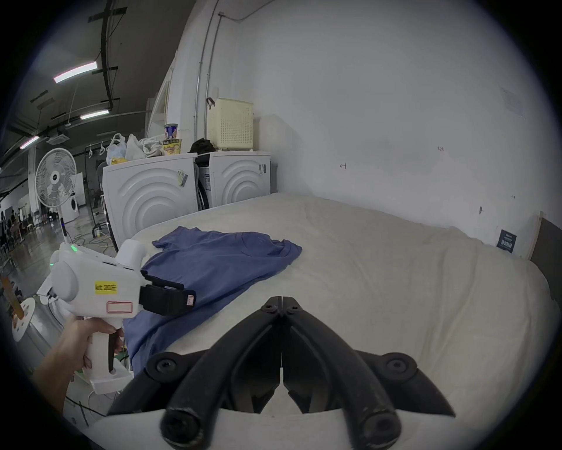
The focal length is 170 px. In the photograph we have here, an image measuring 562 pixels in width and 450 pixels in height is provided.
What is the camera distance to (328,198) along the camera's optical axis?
47.57 inches

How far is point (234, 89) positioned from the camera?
161.4cm

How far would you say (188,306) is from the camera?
23.7 centimetres

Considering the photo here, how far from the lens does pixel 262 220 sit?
0.71 metres

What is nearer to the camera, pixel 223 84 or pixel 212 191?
pixel 212 191

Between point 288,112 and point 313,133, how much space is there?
332 millimetres

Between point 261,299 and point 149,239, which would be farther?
point 149,239

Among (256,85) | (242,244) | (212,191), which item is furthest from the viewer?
(256,85)

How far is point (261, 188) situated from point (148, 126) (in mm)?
4827

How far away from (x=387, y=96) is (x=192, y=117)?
189.0 cm

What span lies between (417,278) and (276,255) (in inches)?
15.27

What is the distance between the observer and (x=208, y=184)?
1.01m

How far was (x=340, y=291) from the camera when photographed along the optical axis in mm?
317

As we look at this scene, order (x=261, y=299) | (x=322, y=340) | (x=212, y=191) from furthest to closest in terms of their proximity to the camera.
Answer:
(x=212, y=191) → (x=261, y=299) → (x=322, y=340)

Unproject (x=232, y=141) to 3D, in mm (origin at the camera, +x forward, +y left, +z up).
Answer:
(1283, 414, 717)

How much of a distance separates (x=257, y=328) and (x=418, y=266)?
19.99 inches

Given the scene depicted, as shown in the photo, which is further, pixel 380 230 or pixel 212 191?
pixel 212 191

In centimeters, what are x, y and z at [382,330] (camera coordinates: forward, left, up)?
(21.5, -17.6, -18.2)

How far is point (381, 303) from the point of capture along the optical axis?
0.891 ft

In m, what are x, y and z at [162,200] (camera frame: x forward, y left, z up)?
(0.778, 0.666, 0.137)

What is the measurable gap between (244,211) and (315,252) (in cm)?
47.6

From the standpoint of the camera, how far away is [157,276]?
1.116 ft

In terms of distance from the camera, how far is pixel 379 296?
0.29 meters
